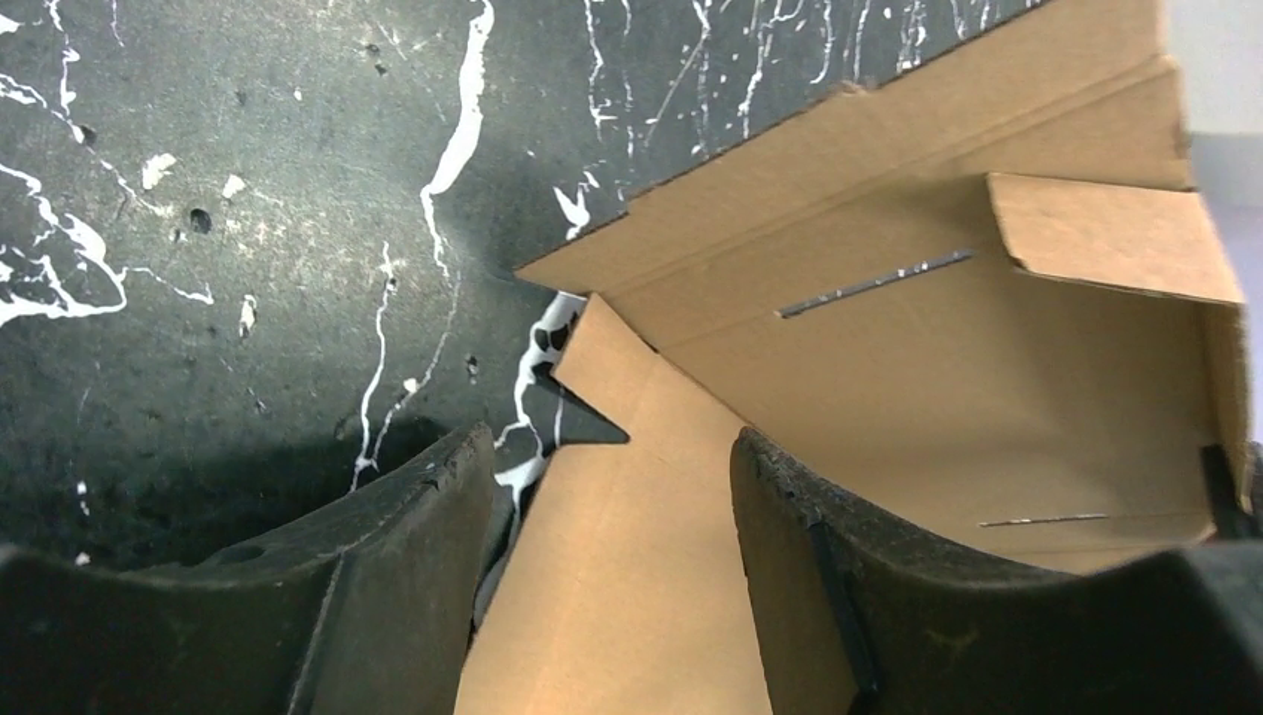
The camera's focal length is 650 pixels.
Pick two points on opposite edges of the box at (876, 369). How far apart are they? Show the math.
Physical size ≈ 15.6 cm
Endpoints: (534, 507), (1214, 234)
Size in pixels = √((1214 − 534)² + (507 − 234)²) = 733 px
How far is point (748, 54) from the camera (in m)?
0.221
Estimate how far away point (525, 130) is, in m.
0.163
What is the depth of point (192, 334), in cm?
11.8
